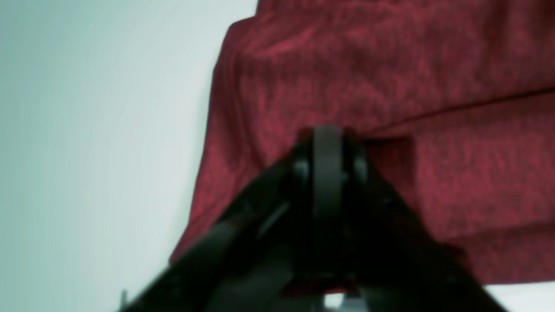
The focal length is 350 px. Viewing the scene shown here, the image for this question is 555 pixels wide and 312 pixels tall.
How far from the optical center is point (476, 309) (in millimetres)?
52

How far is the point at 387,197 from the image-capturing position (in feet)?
0.282

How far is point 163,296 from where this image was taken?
0.199 feet

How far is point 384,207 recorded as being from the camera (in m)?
0.082
